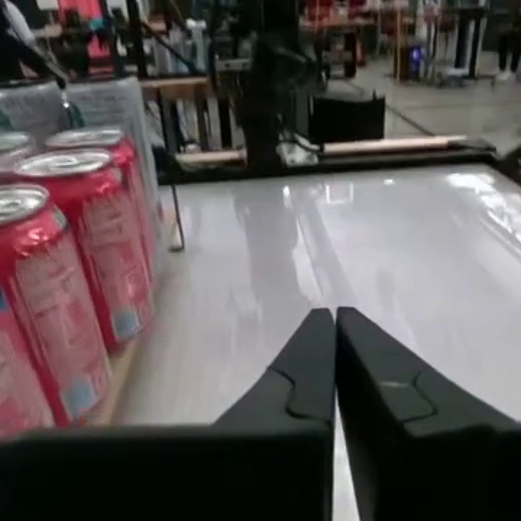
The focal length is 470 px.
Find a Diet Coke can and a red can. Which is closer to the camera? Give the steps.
Diet Coke can: pixel (80, 175), depth ~ 26.1 cm
Red can: pixel (3, 222), depth ~ 19.9 cm
Comparison: 19.9 < 26.1
Closer to the camera: red can
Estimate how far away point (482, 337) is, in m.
0.367
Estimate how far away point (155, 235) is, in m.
0.387
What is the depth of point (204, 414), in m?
0.309
